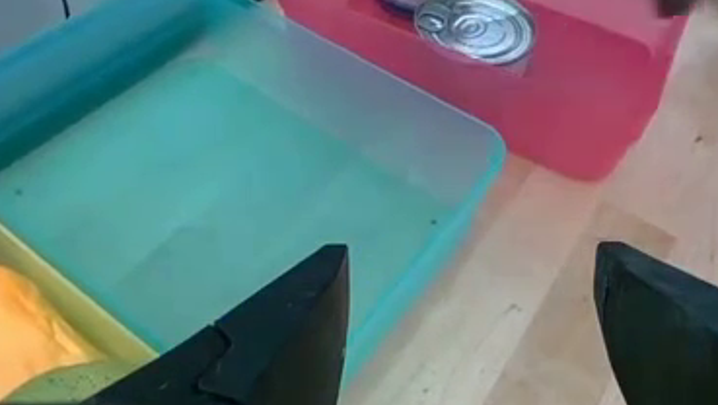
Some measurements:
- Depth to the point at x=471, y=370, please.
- Roughly 0.31 m.
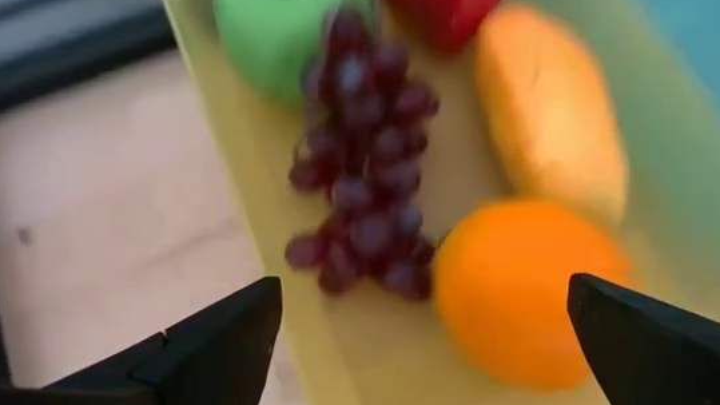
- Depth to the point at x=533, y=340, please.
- Roughly 0.14 m.
